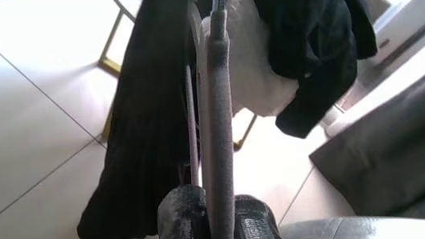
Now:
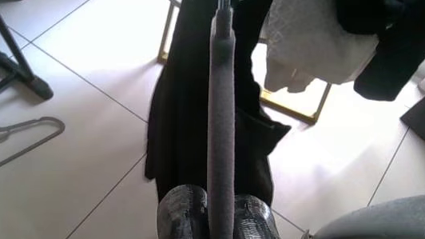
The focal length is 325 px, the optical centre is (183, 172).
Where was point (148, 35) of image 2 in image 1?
[92, 37]
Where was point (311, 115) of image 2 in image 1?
[237, 141]
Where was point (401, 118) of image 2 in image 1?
[309, 156]
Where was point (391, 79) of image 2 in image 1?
[305, 120]
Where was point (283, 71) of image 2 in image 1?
hidden
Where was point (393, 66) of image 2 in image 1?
[308, 110]
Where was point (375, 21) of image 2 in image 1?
[298, 69]
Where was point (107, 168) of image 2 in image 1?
[28, 164]
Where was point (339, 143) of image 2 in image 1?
[257, 170]
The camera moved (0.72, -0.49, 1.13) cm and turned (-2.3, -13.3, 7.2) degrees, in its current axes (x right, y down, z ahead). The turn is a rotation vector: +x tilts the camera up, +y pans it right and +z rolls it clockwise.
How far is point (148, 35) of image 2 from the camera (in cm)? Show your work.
Match in image 1: (92, 37)
Lens distortion: small
Without the rotation = (92, 37) rotated by (2.3, 13.3, -7.2) degrees = (152, 35)
Parallax in x = 152 - 148 = 4 px, too small to triangulate
Estimated depth: about 104.2 cm
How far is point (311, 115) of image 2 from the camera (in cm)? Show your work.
Match in image 1: (237, 141)
Lens distortion: small
Without the rotation = (237, 141) rotated by (2.3, 13.3, -7.2) degrees = (314, 113)
Parallax in x = 314 - 311 = 3 px, too small to triangulate
Estimated depth: about 97.7 cm
